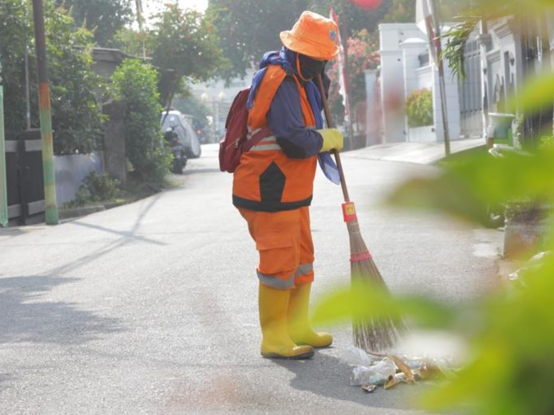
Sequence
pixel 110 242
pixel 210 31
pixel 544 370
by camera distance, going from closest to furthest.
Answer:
pixel 544 370, pixel 110 242, pixel 210 31

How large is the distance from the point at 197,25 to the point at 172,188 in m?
8.87

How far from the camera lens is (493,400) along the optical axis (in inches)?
12.1

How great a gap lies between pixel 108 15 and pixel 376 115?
41.6 metres

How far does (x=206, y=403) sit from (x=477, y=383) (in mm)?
4411

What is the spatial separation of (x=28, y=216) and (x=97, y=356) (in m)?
9.74

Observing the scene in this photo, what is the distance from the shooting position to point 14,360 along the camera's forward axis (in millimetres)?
5369

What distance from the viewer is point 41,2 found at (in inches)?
558

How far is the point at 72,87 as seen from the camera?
17328 mm

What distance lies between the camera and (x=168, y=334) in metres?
5.91

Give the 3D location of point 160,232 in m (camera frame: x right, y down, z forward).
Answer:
(-1.26, 0.27, 11.97)

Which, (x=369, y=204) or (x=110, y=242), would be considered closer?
(x=369, y=204)

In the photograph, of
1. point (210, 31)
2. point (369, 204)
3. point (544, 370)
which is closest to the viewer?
point (544, 370)

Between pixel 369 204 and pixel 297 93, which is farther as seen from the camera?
pixel 297 93

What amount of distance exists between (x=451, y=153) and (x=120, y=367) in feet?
15.8

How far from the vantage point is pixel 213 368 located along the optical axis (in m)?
5.02

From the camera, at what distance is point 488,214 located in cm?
38

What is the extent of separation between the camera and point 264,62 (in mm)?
5082

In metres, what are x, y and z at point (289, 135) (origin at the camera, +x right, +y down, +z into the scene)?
(0.05, -0.32, 4.88)

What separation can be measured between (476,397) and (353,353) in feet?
14.5

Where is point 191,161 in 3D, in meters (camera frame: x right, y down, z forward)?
(-2.75, -1.48, 35.65)

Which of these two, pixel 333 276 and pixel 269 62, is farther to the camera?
pixel 269 62

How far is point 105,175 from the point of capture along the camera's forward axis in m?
18.6
